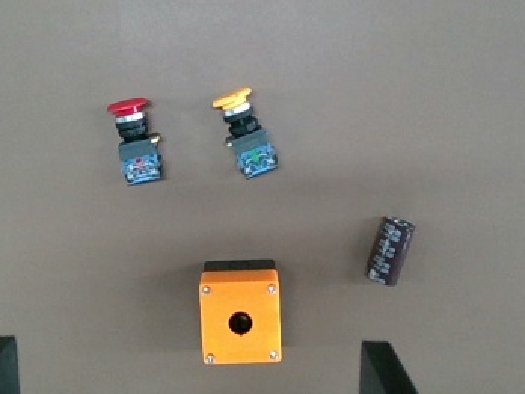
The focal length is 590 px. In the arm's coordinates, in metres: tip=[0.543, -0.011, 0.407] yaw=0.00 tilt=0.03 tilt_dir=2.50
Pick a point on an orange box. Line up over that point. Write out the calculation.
Orange box: at (240, 329)
Where the gripper would land: (229, 163)
Gap right in the picture ≈ 0.010 m
Gap up in the picture ≈ -0.149 m
Picture right, in the arm's axes = (cos(yaw), sin(yaw)) = (cos(0.00), sin(0.00)) = (1.000, 0.000)
Picture up, in the arm's axes = (-sin(yaw), cos(yaw)) = (0.000, 1.000)
Move = gap right × picture right + gap up × picture up = 0.010 × (1.000, 0.000) + (-0.149) × (0.000, 1.000) = (0.010, -0.149) m
Target = tip + move = (0.543, -0.011) + (0.010, -0.149) = (0.553, -0.160) m
Distance to move = √(0.010² + (-0.149)²) = 0.149 m
Lined up already (within 0.02 m)? 0.149 ≥ 0.02, so no
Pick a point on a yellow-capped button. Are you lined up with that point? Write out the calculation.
Yellow-capped button: at (234, 98)
Where the gripper would land: (229, 163)
Gap right in the picture ≈ 0.007 m
Gap up in the picture ≈ 0.064 m
Picture right, in the arm's axes = (cos(yaw), sin(yaw)) = (cos(0.00), sin(0.00)) = (1.000, 0.000)
Picture up, in the arm's axes = (-sin(yaw), cos(yaw)) = (0.000, 1.000)
Move = gap right × picture right + gap up × picture up = 0.007 × (1.000, 0.000) + 0.064 × (0.000, 1.000) = (0.007, 0.064) m
Target = tip + move = (0.543, -0.011) + (0.007, 0.064) = (0.550, 0.053) m
Distance to move = √(0.007² + 0.064²) = 0.064 m
Lined up (within 0.02 m)? 0.064 ≥ 0.02, so no
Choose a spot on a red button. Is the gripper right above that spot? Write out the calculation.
Red button: at (130, 106)
Where the gripper would land: (229, 163)
Gap right in the picture ≈ -0.090 m
Gap up in the picture ≈ 0.058 m
Picture right, in the arm's axes = (cos(yaw), sin(yaw)) = (cos(0.00), sin(0.00)) = (1.000, 0.000)
Picture up, in the arm's axes = (-sin(yaw), cos(yaw)) = (0.000, 1.000)
Move = gap right × picture right + gap up × picture up = -0.090 × (1.000, 0.000) + 0.058 × (0.000, 1.000) = (-0.090, 0.058) m
Target = tip + move = (0.543, -0.011) + (-0.090, 0.058) = (0.453, 0.047) m
Distance to move = √((-0.090)² + 0.058²) = 0.107 m
Lined up (within 0.02 m)? 0.107 ≥ 0.02, so no
